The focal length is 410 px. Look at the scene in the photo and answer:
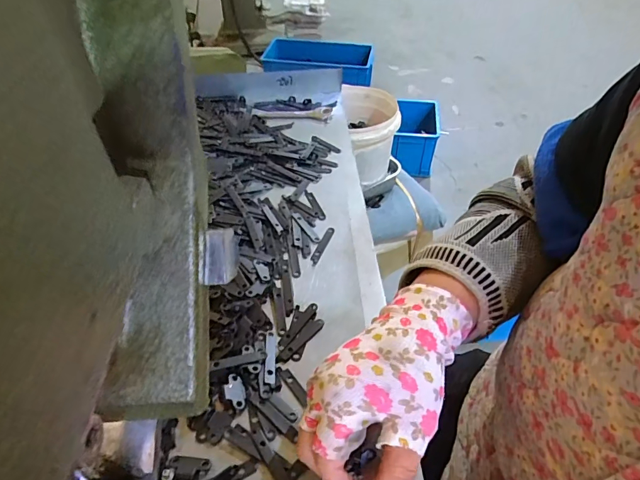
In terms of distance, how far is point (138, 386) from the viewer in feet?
0.489

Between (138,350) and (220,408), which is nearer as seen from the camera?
(138,350)

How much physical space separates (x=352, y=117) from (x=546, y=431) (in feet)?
2.533

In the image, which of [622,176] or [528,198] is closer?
[622,176]

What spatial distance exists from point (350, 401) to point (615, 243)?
0.162 metres

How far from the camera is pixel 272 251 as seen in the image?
0.425 metres

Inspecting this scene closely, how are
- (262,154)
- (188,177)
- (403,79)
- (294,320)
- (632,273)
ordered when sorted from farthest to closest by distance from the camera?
1. (403,79)
2. (262,154)
3. (294,320)
4. (632,273)
5. (188,177)

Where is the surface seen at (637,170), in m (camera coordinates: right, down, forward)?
(0.152, -0.033, 0.197)

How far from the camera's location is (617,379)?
0.196 metres

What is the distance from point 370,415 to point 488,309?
119 mm

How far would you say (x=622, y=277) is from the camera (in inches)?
7.86

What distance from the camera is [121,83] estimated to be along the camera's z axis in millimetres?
134

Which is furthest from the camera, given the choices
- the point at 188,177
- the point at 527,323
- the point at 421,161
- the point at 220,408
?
the point at 421,161

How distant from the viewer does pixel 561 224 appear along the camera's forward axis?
0.307m

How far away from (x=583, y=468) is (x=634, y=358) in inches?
2.72

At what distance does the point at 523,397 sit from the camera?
0.854ft

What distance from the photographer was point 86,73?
0.133 m

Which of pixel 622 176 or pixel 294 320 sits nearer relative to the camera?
pixel 622 176

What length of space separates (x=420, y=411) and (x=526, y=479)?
8.3cm

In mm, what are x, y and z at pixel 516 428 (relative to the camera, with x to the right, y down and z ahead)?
(127, 123, 266)

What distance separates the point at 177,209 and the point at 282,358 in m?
0.229

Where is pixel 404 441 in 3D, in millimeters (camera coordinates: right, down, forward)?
(49, 116, 236)

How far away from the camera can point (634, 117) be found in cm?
20.6
